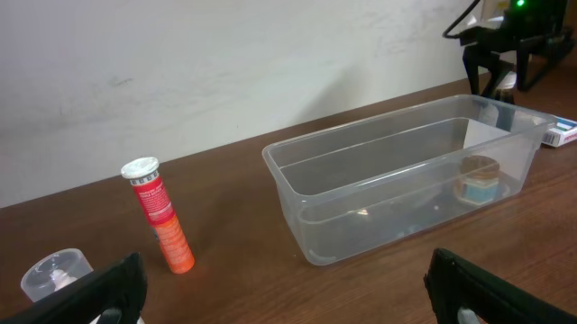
[request] To make more packing room between the gripper and the small jar located at (478, 183), which direction should the small jar located at (478, 183) be pushed, as seen from the camera, right or left?
[reply] right
[request] Measuring the gap starting at the gripper and ending at the small jar located at (478, 183), which direction would the ruler point, from the camera's view, left or right?
[reply] right
